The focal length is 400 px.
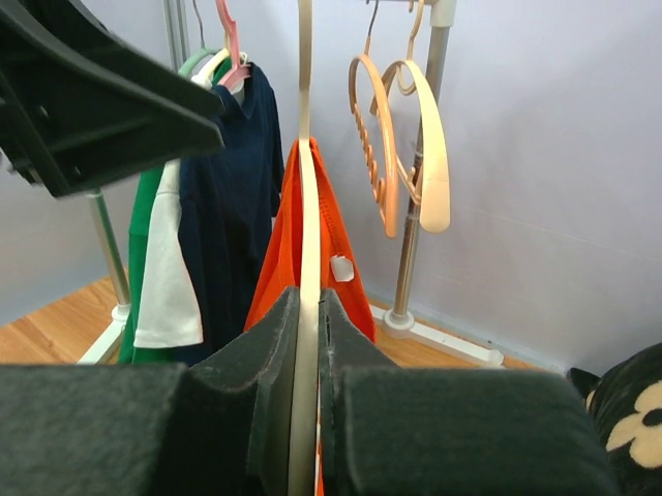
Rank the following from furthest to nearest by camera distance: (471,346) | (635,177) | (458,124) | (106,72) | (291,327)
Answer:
1. (471,346)
2. (458,124)
3. (635,177)
4. (106,72)
5. (291,327)

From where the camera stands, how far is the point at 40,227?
766 millimetres

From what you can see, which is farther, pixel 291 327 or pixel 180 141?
pixel 180 141

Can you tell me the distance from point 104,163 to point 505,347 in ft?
2.402

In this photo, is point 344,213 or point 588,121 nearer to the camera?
point 588,121

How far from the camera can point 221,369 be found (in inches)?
2.96

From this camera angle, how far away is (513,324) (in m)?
0.725

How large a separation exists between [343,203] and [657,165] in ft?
1.642

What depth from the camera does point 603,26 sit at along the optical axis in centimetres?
49.7

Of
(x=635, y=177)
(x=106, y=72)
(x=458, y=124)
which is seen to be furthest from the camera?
(x=458, y=124)

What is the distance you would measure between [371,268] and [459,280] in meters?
0.183

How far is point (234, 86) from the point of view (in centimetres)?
49.1

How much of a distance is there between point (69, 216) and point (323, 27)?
0.616m

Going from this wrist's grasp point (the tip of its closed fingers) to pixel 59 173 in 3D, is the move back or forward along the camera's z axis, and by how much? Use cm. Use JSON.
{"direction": "forward", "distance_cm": 4.0}

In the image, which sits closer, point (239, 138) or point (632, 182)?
point (239, 138)

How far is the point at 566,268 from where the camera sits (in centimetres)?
63.4

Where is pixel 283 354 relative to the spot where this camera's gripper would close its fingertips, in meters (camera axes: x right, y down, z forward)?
(-0.003, 0.004, -0.062)

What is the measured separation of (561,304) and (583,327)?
0.051m

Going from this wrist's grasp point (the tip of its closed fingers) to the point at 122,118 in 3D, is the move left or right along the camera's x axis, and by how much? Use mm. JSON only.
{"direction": "left", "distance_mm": 94}

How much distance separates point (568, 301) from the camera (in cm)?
65.2

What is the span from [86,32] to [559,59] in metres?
0.560

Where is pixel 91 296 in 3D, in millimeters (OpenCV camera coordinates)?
(-471, 101, 794)

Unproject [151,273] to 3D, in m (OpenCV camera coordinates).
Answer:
(-0.152, 0.024, 0.344)

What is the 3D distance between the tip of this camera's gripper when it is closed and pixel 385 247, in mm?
672

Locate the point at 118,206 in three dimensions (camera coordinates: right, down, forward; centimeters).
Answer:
(-46.4, -8.7, 88.6)

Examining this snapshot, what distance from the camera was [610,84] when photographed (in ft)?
1.688

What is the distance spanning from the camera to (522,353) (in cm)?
72.5
